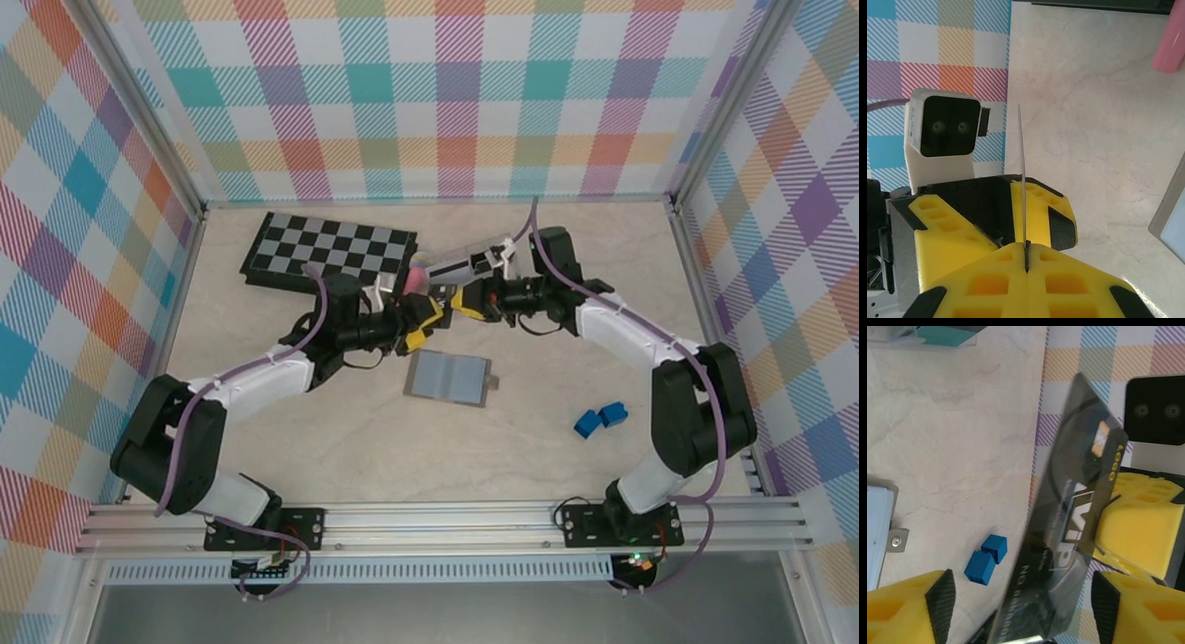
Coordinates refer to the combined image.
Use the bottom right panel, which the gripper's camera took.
Query: Say whether the black card at [1071, 518] is left of the gripper.
1: No
2: Yes
Result: 1
Query: What is the remaining forward travel for the fingers to reach the black card at [1071, 518], in m?
Result: 0.013 m
